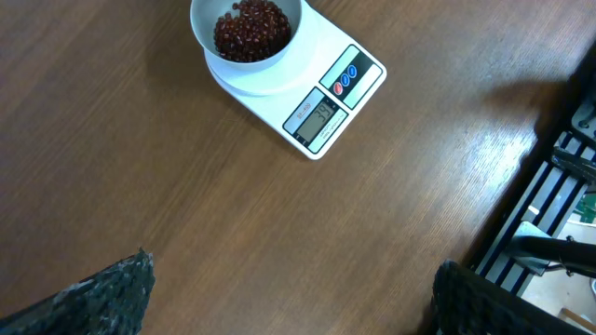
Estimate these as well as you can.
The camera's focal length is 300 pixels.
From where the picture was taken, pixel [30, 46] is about 41.1 centimeters away.
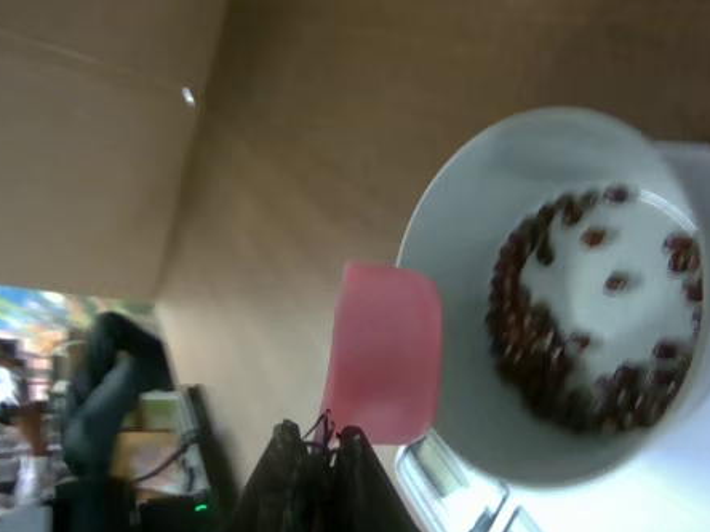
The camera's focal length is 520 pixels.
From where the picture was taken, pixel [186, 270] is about 82.0 centimeters away.
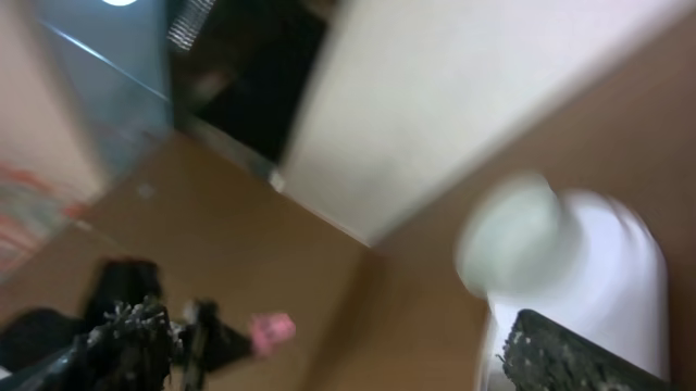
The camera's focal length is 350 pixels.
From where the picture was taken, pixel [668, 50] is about 37.5 centimeters away.
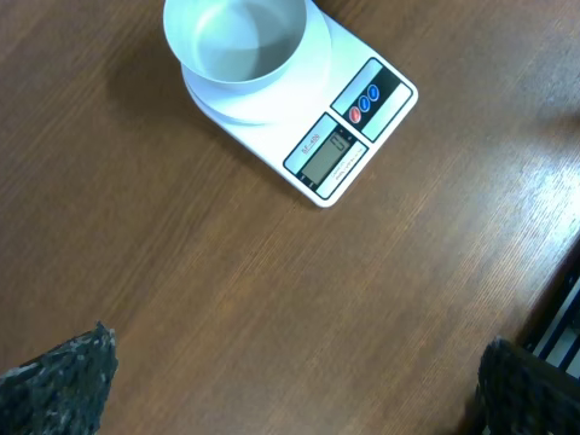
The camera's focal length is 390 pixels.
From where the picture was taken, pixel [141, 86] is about 41.2 centimeters away.
